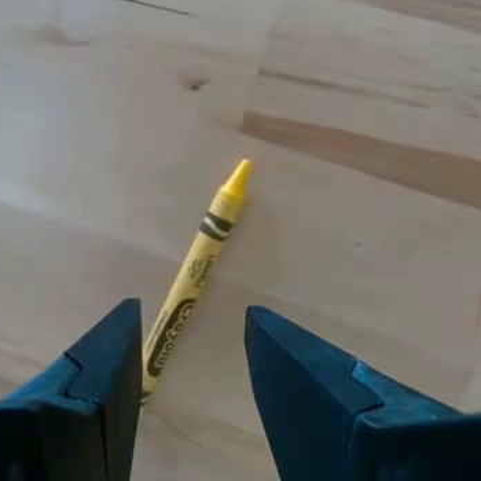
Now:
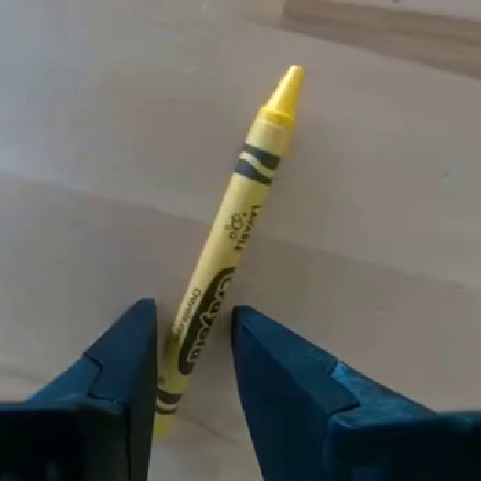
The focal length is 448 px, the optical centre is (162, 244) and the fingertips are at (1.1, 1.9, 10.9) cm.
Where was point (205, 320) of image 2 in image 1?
[170, 336]
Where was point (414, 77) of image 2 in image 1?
[333, 174]
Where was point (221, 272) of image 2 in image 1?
[183, 301]
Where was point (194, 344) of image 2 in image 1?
[160, 353]
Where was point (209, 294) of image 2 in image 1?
[174, 317]
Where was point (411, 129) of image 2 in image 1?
[331, 211]
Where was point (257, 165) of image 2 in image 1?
[214, 227]
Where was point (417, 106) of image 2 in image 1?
[335, 195]
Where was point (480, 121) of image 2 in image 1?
[383, 209]
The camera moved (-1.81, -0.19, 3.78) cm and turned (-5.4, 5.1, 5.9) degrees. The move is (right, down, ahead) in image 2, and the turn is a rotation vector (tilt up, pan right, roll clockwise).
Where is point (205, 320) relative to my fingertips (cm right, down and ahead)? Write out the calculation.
Same point in image 1: (170, 336)
Lens distortion: small
Without the rotation = (170, 336) rotated by (5.4, -5.1, -5.9) degrees = (137, 294)
Parallax in x = 137 - 205 = -68 px
Pixels from centre = 137 - 162 = -25 px
Depth = (focal length · move right - pixels from centre · move ahead) / parallax = (448 · (-1.81) - (-25) · 3.78) / (-68) = (-810.88 - (-94.5)) / (-68) = -716.38 / (-68) = 10.5 cm
Right of the camera = (x - centre x) · depth / focal length = (205 - 162) · 10.5 / 448 = 1.0 cm
Down from the camera = (y - centre y) · depth / focal length = (320 - 244) · 10.5 / 448 = 1.8 cm
From the fingertips = (right, down, depth) - fingertips = (1.0, 1.8, 10.5) - (1.1, 1.9, 10.9) = (-0.1, -0.1, -0.4) cm
Between the fingers? yes
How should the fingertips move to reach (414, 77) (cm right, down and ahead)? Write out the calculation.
Same point in image 1: (333, 174)
Lens distortion: small
Without the rotation = (333, 174) rotated by (5.4, -5.1, -5.9) degrees = (282, 117)
Parallax in x = 282 - 414 = -132 px
Pixels from centre = 282 - 162 = 120 px
Depth = (focal length · move right - pixels from centre · move ahead) / parallax = (448 · (-1.81) - 120 · 3.78) / (-132) = (-810.88 - 453.6) / (-132) = -1264.48 / (-132) = 9.6 cm
Right of the camera = (x - centre x) · depth / focal length = (414 - 162) · 9.6 / 448 = 5.4 cm
Down from the camera = (y - centre y) · depth / focal length = (77 - 244) · 9.6 / 448 = -3.6 cm
From the fingertips = (right, down, depth) - fingertips = (5.4, -3.6, 9.6) - (1.1, 1.9, 10.9) = (4.3, -5.5, -1.3) cm
Between the fingers? no
